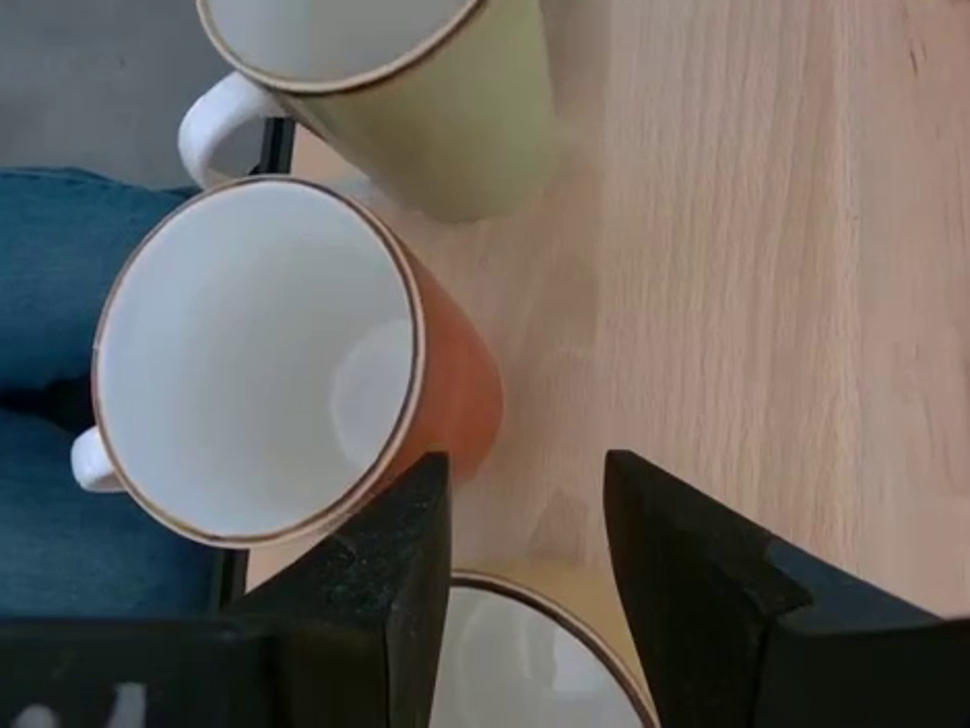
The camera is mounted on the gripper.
Scanning the image like a line of Arabic text, which would you come to first, the yellow-dotted mug at <405, 67> or the handle at <236, 102>? -> the yellow-dotted mug
Of right or left, which half of the picture contains the handle at <236, 102>? -> left
